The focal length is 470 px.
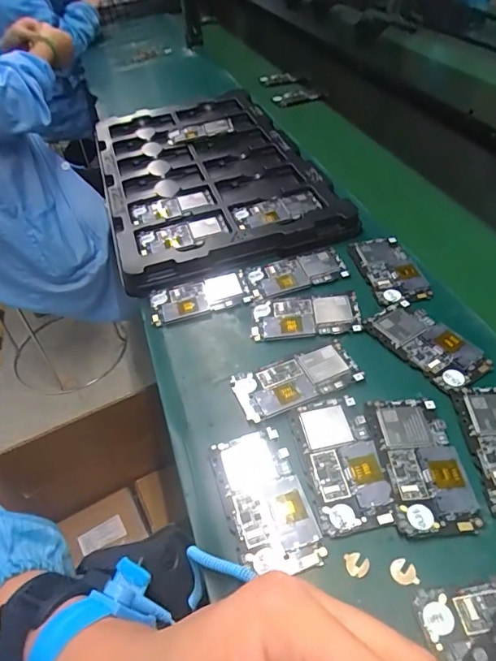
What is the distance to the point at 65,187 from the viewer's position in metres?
1.075

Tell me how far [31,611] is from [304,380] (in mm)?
306

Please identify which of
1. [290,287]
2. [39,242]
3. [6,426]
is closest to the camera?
[290,287]

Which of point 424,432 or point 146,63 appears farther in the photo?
point 146,63

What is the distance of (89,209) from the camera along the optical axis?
3.647 ft

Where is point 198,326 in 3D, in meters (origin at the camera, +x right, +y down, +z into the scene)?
(-0.059, -0.004, 0.563)

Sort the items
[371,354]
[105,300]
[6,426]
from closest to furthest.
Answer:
1. [371,354]
2. [105,300]
3. [6,426]

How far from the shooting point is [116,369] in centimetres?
142.7

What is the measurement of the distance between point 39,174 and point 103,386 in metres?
0.645

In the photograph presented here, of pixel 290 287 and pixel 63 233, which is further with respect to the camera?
pixel 63 233

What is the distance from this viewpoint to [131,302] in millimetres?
1197

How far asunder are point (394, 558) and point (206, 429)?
0.196 m

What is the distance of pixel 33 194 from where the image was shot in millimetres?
1025

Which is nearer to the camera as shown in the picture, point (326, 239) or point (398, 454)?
point (398, 454)

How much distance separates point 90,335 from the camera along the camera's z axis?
148.7 cm

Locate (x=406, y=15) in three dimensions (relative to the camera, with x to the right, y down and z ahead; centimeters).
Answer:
(50.4, -100.1, 147.8)

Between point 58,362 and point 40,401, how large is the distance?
0.429 feet

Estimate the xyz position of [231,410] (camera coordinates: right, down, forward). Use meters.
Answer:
(-0.017, 0.079, 0.463)

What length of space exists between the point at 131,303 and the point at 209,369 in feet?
2.441

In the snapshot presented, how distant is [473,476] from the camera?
0.385 metres

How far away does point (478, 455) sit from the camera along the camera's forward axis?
398mm

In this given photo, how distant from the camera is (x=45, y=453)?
0.849 metres

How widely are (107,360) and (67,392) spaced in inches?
5.86
